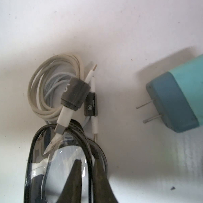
**How should the jaws travel relative to themselves to get to the grey strap located at x=75, y=93 in mm?**
10 left; 51 up; 24 forward

